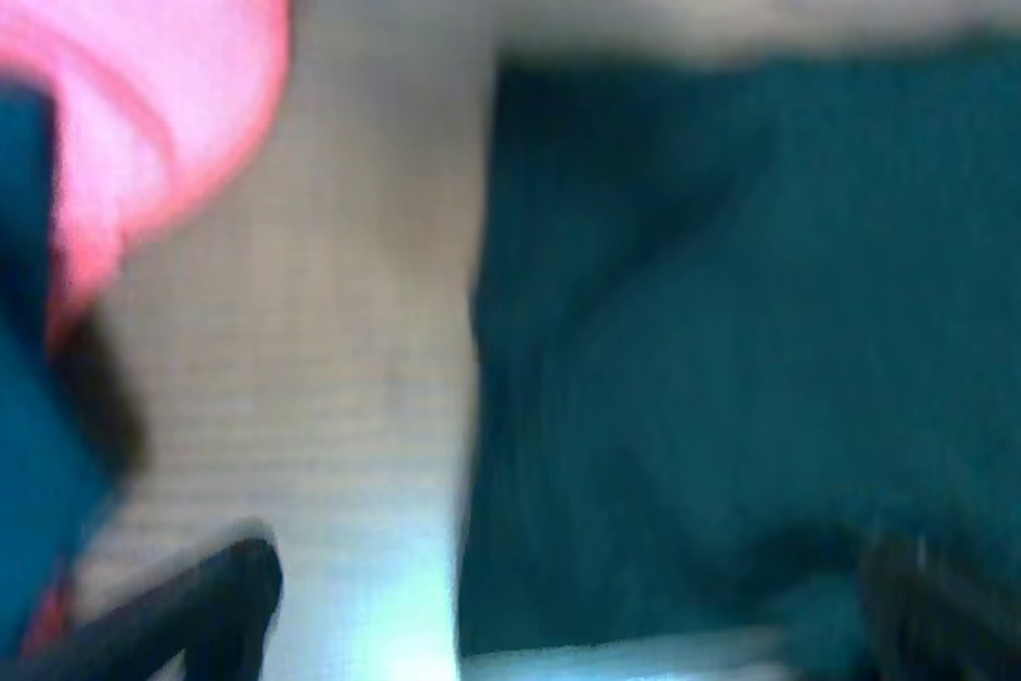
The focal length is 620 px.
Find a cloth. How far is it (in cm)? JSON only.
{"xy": [33, 483], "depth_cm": 21.3}
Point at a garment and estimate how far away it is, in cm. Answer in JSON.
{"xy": [159, 72], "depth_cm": 25.0}
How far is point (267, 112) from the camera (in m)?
0.264
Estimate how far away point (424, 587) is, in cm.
26.8
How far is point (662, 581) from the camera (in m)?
0.280
